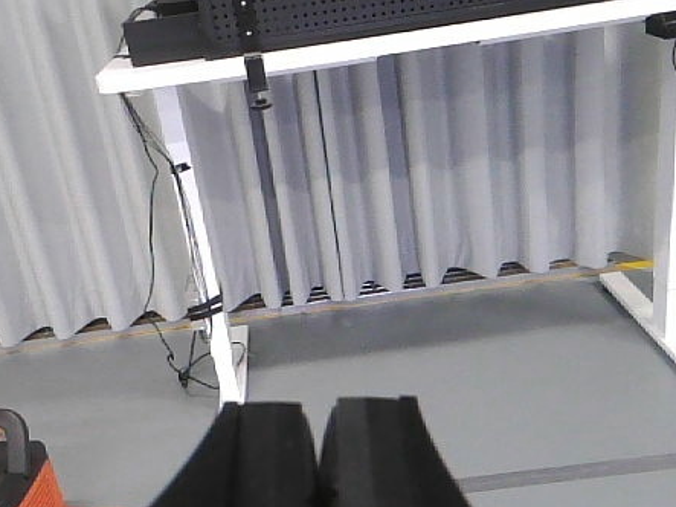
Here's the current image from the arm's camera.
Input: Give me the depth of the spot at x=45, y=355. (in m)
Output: The spot at x=45, y=355 has a depth from the camera of 2.11 meters.
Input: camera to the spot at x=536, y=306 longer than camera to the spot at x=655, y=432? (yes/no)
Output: Yes
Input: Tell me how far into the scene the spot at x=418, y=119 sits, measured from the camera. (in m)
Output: Looking through the camera, the spot at x=418, y=119 is about 1.96 meters away.
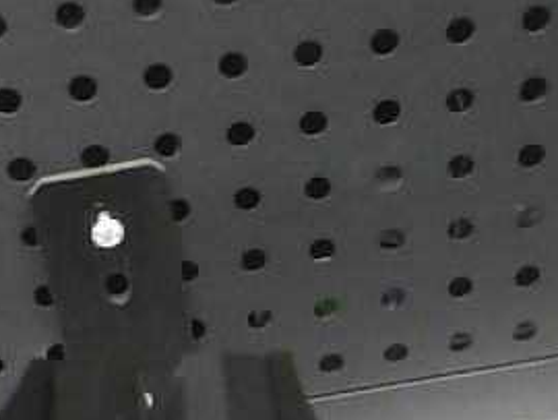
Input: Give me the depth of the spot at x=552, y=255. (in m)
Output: The spot at x=552, y=255 has a depth from the camera of 0.24 meters.
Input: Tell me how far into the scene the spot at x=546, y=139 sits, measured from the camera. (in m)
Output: Looking through the camera, the spot at x=546, y=139 is about 0.23 meters away.
